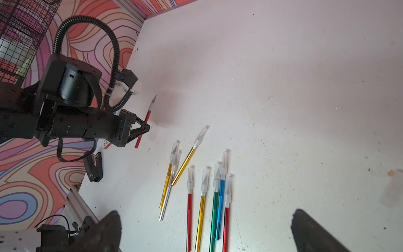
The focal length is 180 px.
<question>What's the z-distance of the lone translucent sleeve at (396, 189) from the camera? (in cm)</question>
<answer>20.3 centimetres.</answer>
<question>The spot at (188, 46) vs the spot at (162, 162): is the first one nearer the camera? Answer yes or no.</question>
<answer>No.</answer>
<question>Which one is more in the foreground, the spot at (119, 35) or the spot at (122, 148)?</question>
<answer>The spot at (122, 148).</answer>
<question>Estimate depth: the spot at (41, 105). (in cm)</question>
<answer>27.7 centimetres.</answer>
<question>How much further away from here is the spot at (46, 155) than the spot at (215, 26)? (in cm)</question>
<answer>16.6 centimetres.</answer>
